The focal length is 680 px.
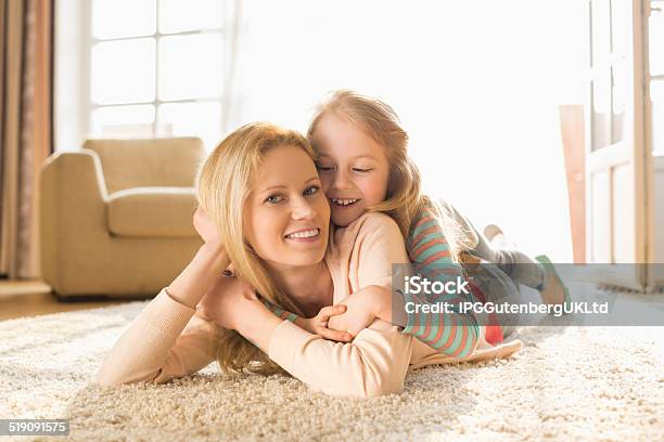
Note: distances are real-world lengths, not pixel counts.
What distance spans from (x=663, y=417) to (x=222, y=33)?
3.88 m

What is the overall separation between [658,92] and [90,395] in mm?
2904

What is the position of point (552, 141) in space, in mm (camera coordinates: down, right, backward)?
(-419, 1161, -3557)

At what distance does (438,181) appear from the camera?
12.1ft

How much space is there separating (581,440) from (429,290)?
472 millimetres

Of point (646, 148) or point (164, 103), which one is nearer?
point (646, 148)

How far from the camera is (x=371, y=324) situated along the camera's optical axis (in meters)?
1.09

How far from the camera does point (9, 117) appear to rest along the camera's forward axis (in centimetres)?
437

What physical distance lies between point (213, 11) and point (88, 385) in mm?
3643

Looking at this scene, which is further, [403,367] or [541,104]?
[541,104]

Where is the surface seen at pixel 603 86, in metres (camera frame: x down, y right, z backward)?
(-0.64, 1.30, -3.23)

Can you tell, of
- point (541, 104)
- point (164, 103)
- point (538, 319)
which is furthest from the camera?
point (164, 103)

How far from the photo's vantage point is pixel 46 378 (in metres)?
1.28

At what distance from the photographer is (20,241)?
14.5ft

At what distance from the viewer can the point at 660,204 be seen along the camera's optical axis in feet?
10.6

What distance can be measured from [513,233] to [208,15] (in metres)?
2.41

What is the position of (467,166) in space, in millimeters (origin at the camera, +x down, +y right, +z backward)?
(-297, 732, -3668)

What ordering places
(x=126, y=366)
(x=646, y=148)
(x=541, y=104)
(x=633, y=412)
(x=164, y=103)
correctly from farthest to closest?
(x=164, y=103)
(x=541, y=104)
(x=646, y=148)
(x=126, y=366)
(x=633, y=412)

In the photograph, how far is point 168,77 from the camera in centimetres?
457

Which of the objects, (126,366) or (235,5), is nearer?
(126,366)

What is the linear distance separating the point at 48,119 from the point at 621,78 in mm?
3484

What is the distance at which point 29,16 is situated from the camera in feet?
14.4

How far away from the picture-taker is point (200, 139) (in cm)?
386
